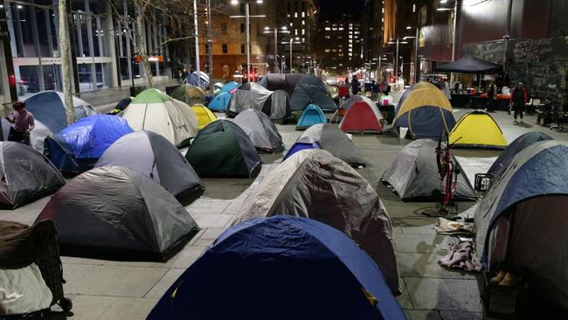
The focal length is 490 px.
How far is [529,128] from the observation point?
830 inches

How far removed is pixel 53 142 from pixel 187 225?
21.4 feet

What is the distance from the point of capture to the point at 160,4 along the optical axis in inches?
1209

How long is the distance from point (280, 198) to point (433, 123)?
12799 mm

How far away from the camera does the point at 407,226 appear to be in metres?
9.22

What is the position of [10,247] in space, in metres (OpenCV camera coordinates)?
(-3.02, 0.97, 5.39)

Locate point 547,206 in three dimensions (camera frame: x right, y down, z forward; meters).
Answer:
(3.45, 0.61, 6.41)

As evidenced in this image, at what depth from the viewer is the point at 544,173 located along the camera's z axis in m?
6.26

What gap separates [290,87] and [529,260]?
2447cm

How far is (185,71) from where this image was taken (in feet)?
197

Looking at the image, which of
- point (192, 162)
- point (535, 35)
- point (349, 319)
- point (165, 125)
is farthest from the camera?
point (535, 35)

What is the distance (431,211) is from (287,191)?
4.48m

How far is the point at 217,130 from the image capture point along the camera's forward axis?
1293 centimetres

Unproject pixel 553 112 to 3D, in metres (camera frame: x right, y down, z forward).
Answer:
(11.96, -2.11, 21.67)

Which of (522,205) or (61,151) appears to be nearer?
(522,205)

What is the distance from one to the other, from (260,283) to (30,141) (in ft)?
39.3

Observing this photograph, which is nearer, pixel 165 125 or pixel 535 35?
pixel 165 125

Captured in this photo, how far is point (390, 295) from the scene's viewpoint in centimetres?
489

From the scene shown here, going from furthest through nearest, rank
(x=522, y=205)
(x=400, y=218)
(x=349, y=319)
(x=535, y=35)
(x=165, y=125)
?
(x=535, y=35) → (x=165, y=125) → (x=400, y=218) → (x=522, y=205) → (x=349, y=319)

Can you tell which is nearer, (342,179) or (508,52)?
(342,179)

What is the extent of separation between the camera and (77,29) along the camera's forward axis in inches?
1594

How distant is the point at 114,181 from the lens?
7.75 m

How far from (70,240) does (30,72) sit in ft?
111
